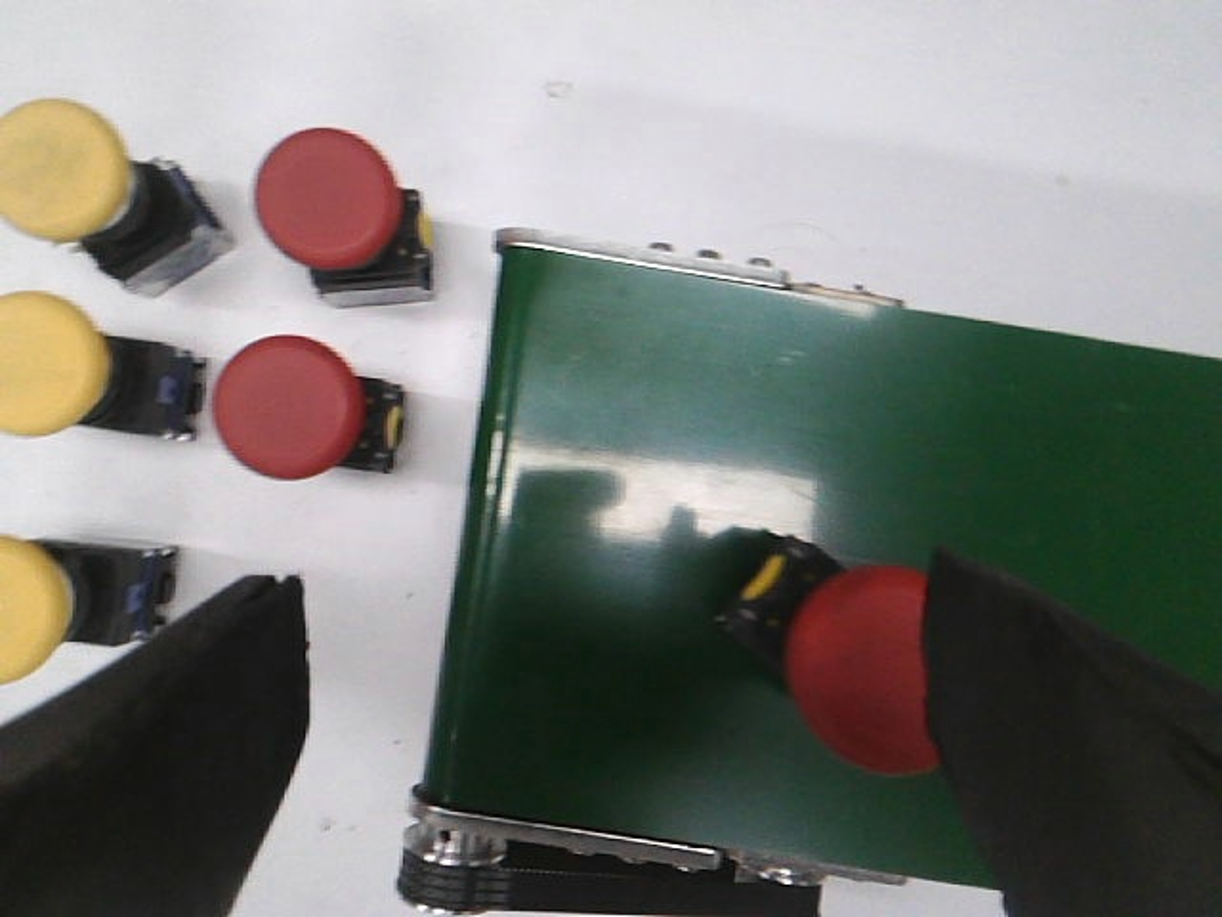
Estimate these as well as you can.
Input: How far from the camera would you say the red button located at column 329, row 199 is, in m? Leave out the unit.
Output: 0.247
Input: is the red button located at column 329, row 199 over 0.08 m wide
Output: no
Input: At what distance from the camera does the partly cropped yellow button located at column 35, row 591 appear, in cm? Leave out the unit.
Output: 23.6
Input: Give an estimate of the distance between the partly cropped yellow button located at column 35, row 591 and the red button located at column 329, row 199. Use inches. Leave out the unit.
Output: 4.8
